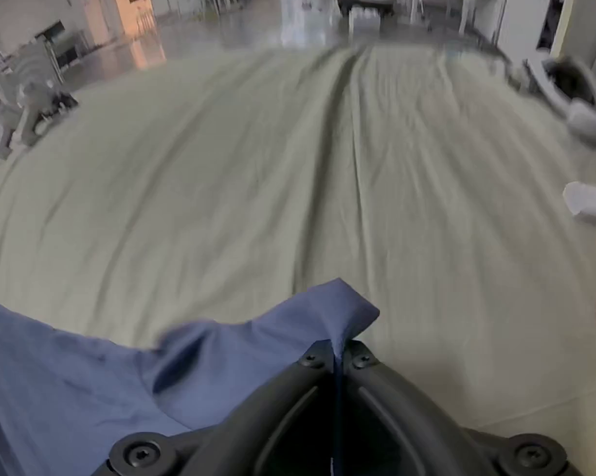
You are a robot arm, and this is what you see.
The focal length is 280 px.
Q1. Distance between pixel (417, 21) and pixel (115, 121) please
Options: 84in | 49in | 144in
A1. 144in

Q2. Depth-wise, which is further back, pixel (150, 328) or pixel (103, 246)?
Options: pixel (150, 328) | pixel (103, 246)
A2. pixel (103, 246)

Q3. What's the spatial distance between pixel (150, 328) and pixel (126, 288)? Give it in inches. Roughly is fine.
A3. 2in

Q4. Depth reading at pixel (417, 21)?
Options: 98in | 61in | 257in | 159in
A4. 98in

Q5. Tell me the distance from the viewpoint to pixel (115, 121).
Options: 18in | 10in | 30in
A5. 18in

